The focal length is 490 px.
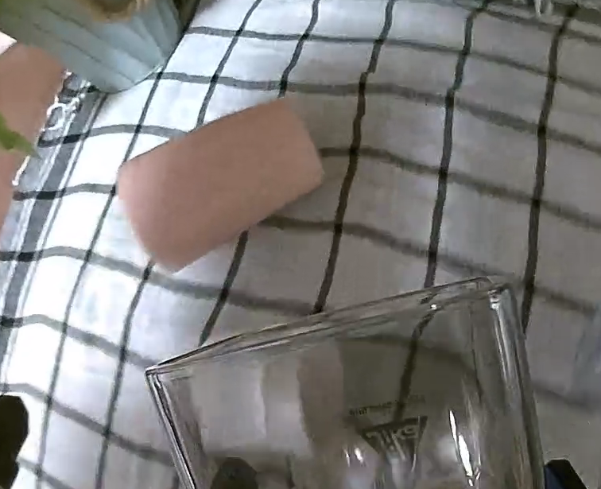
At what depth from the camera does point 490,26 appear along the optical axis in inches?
12.42

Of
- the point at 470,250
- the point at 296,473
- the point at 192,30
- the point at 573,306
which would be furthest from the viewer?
the point at 192,30

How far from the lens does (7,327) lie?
346mm

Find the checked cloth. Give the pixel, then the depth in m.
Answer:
(544,150), 0.271 m

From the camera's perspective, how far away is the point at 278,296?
28.4 centimetres

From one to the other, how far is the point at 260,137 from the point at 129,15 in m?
0.170

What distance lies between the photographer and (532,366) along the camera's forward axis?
0.229 meters

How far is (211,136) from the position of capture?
0.863ft

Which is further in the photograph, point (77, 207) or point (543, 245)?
point (77, 207)

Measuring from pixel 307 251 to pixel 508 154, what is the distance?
13.5 cm

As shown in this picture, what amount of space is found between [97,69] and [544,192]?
0.349 m

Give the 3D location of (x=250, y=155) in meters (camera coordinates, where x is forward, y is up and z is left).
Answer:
(0.260, 0.048, 0.027)

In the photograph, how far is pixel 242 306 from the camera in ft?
0.947

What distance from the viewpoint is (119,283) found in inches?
12.69

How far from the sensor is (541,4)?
304 mm

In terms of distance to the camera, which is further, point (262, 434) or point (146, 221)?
point (146, 221)

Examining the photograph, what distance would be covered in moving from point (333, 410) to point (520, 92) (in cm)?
27.9

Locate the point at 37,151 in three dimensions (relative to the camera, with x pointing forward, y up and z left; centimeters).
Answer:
(41.2, 9.7, 25.0)
